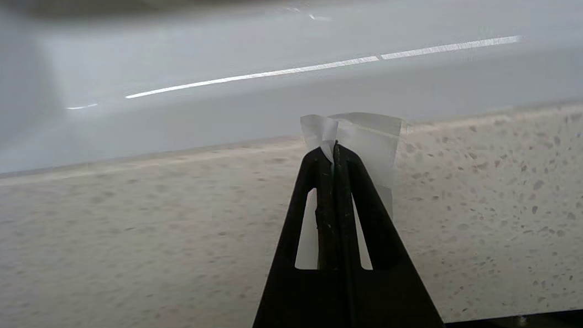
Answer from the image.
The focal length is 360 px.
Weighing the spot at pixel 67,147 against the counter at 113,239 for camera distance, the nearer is the counter at 113,239.
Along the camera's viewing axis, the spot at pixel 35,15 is 0.276m out.
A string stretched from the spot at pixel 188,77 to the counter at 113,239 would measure 0.146m.
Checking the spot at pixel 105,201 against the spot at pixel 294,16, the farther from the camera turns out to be the spot at pixel 294,16.
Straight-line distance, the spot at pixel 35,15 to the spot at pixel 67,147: 0.100m.
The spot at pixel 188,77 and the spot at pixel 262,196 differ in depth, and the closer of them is the spot at pixel 262,196.
